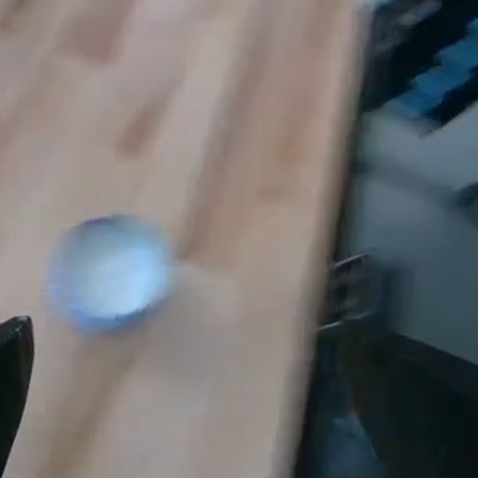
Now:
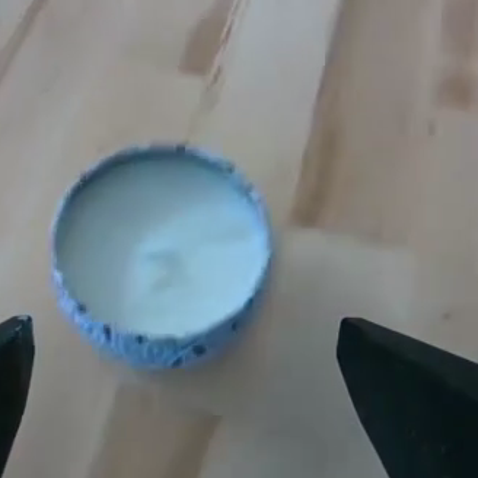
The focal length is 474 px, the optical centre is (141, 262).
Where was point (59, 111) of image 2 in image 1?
[45, 171]
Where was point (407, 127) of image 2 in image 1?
[246, 208]
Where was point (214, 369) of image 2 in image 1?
[128, 335]
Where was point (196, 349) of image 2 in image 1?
[122, 323]
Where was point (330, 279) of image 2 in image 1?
[193, 291]
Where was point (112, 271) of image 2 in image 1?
[83, 281]
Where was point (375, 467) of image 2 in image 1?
[202, 387]
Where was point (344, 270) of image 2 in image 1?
[201, 287]
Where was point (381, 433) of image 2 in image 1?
on the gripper
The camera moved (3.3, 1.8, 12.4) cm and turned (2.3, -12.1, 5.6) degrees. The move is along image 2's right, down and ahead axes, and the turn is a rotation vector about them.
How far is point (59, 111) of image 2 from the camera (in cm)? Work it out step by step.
Same point in image 1: (45, 171)
Lens distortion: small
With the camera's turn undone = (45, 171) rotated by (-2.3, 12.1, -5.6) degrees = (139, 197)
Parallax in y = 197 - 111 = 86 px
Pixels from centre = 197 - 262 = -65 px
Depth = (focal length * move down - pixels from centre * move ahead) / parallax = (474 * 1.8 - (-65) * 12.4) / 86 = (853.2 - (-806)) / 86 = 1659.2 / 86 = 19.3 cm
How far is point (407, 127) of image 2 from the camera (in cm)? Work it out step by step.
Same point in image 1: (246, 208)
Lens distortion: small
With the camera's turn undone = (246, 208) rotated by (-2.3, 12.1, -5.6) degrees = (352, 208)
Parallax in y = 208 - 127 = 81 px
Pixels from centre = 208 - 262 = -54 px
Depth = (focal length * move down - pixels from centre * move ahead) / parallax = (474 * 1.8 - (-54) * 12.4) / 81 = (853.2 - (-669.6)) / 81 = 1522.8 / 81 = 18.8 cm
